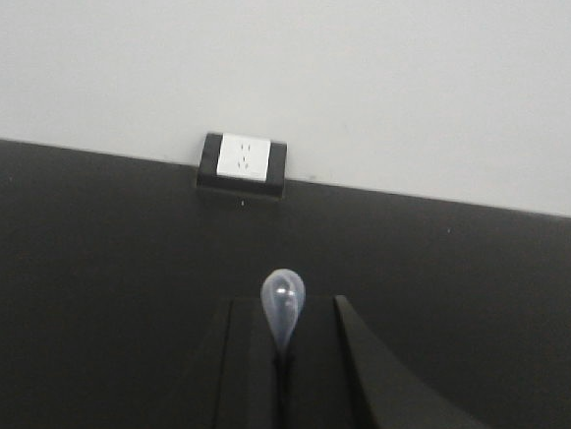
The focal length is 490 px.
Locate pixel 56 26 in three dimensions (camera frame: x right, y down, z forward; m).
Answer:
(-0.372, -0.307, 0.786)

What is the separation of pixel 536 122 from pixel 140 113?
696 mm

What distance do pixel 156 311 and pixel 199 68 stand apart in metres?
0.454

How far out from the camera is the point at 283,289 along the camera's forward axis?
0.382 feet

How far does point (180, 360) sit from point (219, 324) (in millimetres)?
391

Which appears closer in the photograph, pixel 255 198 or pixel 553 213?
pixel 255 198

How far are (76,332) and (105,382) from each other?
0.246 ft

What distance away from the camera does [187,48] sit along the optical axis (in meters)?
0.802

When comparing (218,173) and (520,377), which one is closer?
(520,377)

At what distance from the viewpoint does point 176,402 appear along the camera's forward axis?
0.084m

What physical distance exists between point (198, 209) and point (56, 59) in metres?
0.358

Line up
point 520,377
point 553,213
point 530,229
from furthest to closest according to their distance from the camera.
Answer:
1. point 553,213
2. point 530,229
3. point 520,377

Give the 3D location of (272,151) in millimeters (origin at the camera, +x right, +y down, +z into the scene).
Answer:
(-23, -112, 854)

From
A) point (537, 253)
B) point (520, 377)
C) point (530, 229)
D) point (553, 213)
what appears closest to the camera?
point (520, 377)

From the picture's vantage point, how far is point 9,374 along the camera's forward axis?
16.90 inches

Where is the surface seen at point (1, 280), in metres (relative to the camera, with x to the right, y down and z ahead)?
(-0.311, 0.073, 0.536)

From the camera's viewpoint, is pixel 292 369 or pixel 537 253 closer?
pixel 292 369

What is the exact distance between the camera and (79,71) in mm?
818

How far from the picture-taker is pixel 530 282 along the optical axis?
70.5 centimetres

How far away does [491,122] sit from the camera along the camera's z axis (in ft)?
2.820

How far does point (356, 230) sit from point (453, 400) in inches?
12.85

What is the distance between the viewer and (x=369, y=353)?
92mm

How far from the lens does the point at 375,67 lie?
81.5 cm
